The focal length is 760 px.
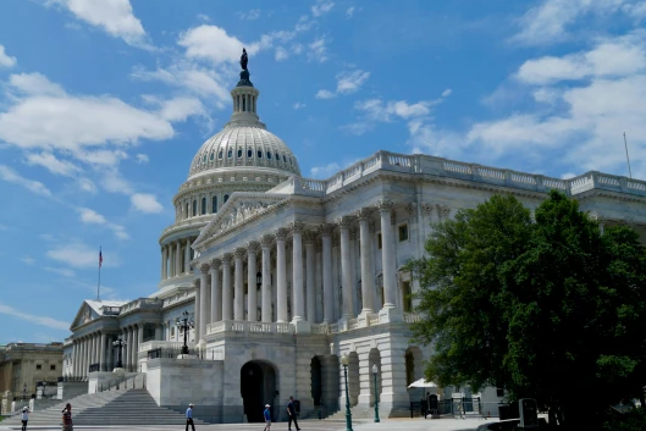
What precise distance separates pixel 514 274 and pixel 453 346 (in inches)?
208

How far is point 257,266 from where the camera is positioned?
73.1 m

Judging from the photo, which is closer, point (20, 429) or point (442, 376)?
point (442, 376)

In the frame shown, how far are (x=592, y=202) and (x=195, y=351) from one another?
37580 mm

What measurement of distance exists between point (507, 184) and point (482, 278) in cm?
2907

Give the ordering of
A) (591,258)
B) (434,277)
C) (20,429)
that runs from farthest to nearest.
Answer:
(20,429) > (434,277) > (591,258)

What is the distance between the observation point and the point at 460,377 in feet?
120

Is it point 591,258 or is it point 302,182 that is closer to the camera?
point 591,258

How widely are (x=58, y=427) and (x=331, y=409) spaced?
67.2 feet

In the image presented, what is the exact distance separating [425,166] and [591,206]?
1709cm

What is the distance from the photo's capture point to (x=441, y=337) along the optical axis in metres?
39.8

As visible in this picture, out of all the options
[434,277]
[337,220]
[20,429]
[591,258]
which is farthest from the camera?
[337,220]

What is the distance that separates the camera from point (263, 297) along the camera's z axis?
66718 millimetres

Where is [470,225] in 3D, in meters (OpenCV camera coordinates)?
(7.21, 0.47, 38.23)

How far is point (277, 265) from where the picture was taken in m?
65.8

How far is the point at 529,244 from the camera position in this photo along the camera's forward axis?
110 feet

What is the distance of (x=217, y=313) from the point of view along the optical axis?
76492mm

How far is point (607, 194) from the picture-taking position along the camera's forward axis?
220ft

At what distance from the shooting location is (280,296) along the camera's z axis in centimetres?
6458

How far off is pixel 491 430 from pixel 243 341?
1044 inches

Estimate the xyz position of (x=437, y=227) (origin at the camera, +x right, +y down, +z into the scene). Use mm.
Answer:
(6254, 662, 42587)

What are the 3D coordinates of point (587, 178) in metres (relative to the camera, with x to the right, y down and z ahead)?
(22.59, -3.16, 67.37)
